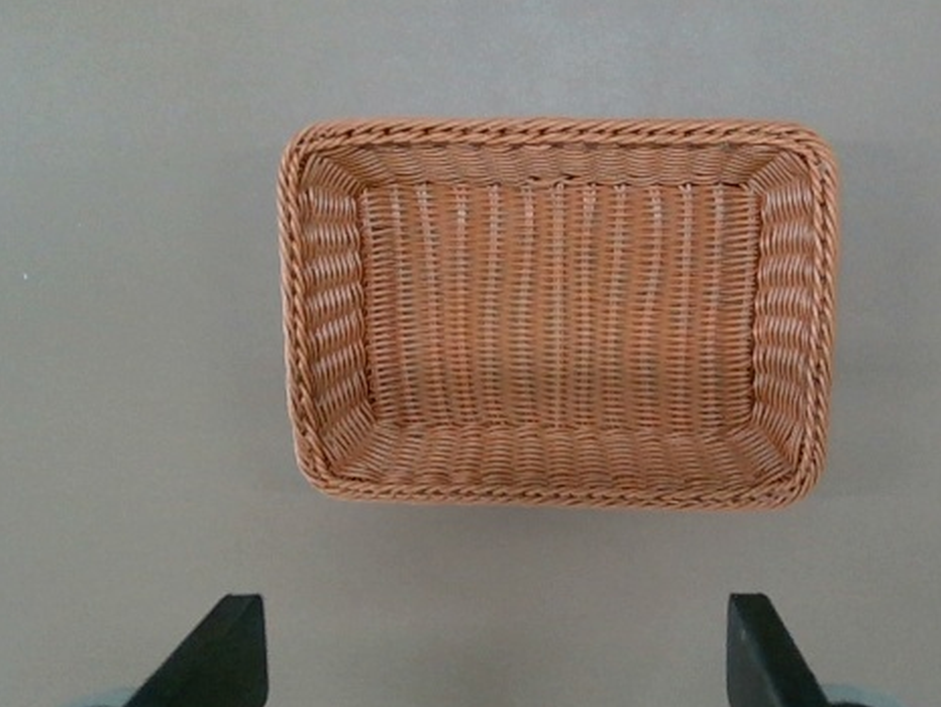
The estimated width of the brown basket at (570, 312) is 0.245 m.
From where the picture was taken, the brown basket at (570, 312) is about 0.549 m away.
